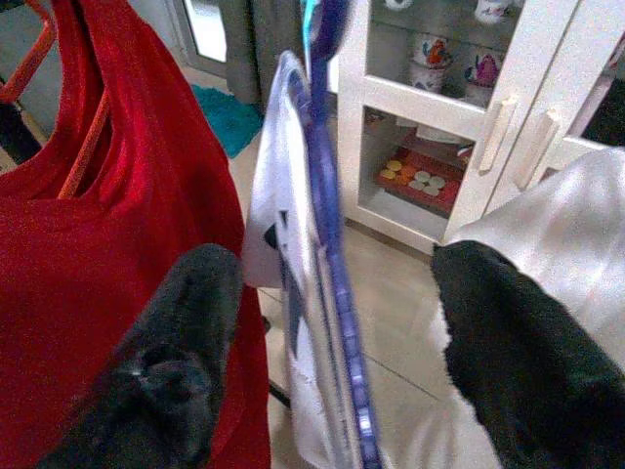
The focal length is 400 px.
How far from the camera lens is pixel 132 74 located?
9.70 inches

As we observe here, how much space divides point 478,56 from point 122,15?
0.63 m

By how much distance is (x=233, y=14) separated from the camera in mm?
1058

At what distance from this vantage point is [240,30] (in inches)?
42.77

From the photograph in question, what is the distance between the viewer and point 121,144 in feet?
0.77

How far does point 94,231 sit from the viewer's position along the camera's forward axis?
205 millimetres

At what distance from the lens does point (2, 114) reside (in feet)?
1.03

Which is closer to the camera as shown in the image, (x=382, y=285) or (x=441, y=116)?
(x=441, y=116)

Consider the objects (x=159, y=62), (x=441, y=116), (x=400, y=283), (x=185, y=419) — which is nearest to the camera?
(x=185, y=419)

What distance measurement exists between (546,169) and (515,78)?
6.66 inches

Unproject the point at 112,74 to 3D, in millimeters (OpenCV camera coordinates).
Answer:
(-119, -93, 236)

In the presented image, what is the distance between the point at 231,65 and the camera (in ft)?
3.85

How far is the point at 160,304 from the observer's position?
74mm

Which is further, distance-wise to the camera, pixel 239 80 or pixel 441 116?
pixel 239 80

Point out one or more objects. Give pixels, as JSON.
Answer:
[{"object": "purple hanger", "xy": [327, 195]}]

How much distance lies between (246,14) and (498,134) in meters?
0.77

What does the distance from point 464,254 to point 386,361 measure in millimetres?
829

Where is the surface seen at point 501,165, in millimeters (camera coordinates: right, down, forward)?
(327, -111, 676)
